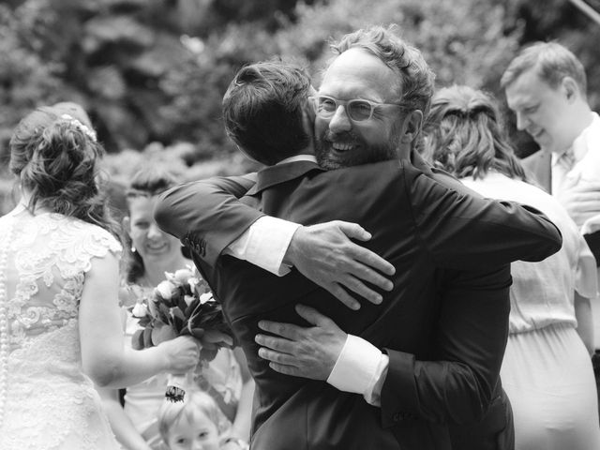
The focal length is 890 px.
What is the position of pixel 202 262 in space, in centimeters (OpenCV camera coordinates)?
(-30, 12, 274)

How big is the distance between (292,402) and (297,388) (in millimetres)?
48

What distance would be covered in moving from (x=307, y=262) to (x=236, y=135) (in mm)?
485

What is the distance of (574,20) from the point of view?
1464 cm

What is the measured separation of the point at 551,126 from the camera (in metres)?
4.86

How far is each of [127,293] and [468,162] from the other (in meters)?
1.68

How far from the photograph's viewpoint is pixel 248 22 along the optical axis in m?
18.5

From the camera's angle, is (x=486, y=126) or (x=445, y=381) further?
(x=486, y=126)

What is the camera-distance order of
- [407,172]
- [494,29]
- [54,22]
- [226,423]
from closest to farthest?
[407,172] < [226,423] < [494,29] < [54,22]

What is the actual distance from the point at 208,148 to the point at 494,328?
590 inches

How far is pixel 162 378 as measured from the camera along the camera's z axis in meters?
4.49

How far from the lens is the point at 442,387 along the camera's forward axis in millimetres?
2475

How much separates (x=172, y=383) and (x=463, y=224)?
1.95 metres

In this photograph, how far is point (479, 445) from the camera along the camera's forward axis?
2.91 m

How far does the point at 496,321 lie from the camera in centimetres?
252

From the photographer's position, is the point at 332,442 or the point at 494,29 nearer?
the point at 332,442

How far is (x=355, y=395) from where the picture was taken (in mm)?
2559

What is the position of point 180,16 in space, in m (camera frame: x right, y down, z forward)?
(-2.64, -4.60, 19.67)

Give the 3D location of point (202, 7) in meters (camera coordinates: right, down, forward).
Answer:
(-2.10, -4.73, 19.33)

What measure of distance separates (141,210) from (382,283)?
2707mm

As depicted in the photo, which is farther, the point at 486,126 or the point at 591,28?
the point at 591,28

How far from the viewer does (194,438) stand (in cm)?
415

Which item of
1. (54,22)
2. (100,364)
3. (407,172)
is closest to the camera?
(407,172)
